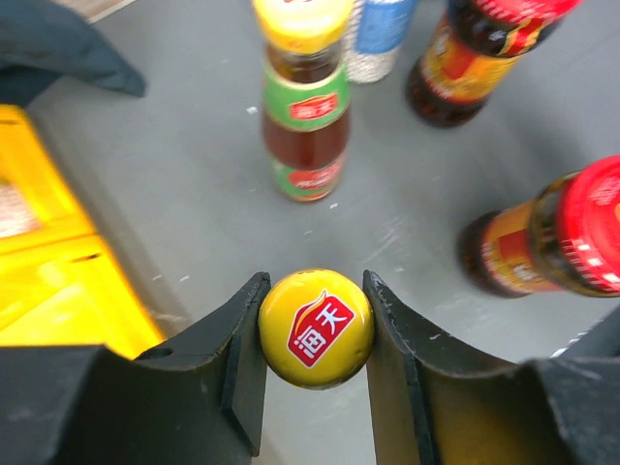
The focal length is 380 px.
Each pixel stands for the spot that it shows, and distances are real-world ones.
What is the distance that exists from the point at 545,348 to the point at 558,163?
153 mm

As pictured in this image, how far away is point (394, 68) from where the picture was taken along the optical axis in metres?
0.329

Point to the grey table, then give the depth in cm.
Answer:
[174, 184], 30.6 cm

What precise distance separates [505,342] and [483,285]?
1.98 inches

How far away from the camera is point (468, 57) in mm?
229

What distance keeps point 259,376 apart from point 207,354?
0.039m

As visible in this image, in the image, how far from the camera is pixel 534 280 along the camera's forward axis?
216 mm

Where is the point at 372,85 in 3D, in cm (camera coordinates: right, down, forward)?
(5.0, -12.7, 32.5)

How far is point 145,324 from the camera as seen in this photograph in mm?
254

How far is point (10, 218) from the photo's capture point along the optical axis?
0.856 feet

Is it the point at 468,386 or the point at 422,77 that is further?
the point at 422,77

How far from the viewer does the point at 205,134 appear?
31.4 centimetres

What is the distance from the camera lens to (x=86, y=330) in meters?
0.253

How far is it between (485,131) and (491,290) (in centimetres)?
13.6

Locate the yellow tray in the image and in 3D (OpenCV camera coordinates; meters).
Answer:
(58, 291), at (-0.176, 0.040, 0.257)

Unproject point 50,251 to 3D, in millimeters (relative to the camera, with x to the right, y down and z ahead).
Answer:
(-169, 12, 239)

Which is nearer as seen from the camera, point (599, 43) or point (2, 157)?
point (2, 157)

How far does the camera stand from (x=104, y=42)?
0.273 metres

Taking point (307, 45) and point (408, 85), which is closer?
point (307, 45)
